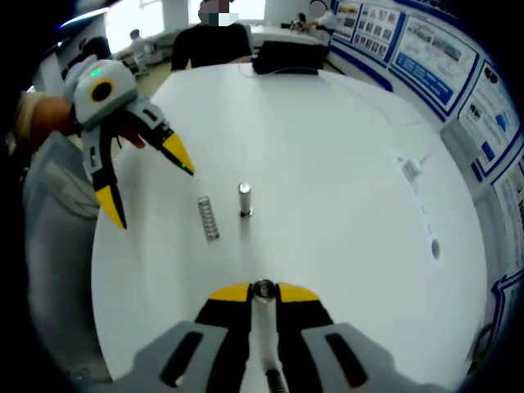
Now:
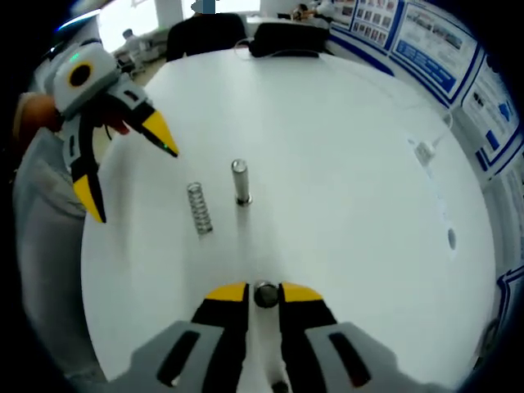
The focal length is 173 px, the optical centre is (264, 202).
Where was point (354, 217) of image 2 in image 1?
[340, 229]
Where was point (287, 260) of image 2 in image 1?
[281, 264]
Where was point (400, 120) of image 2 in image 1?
[392, 138]
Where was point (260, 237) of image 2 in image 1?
[259, 244]
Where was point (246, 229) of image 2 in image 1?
[248, 237]
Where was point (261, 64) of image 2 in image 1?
[263, 80]
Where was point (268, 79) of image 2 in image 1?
[269, 97]
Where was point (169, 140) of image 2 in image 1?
[187, 160]
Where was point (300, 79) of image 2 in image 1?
[299, 98]
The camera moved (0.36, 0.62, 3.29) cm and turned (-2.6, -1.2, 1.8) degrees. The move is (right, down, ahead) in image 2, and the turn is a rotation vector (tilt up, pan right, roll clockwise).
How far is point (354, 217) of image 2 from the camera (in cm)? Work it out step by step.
Same point in image 1: (340, 229)
Lens distortion: too large to triangulate
Depth by eye: about 17.0 cm
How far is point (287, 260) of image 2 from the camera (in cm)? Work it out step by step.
Same point in image 1: (281, 264)
Lens distortion: small
Without the rotation = (281, 264) rotated by (2.6, 1.2, -1.8) degrees = (286, 255)
Parallax in y = 255 - 260 = -5 px, too small to triangulate
Depth by eye: about 14.9 cm
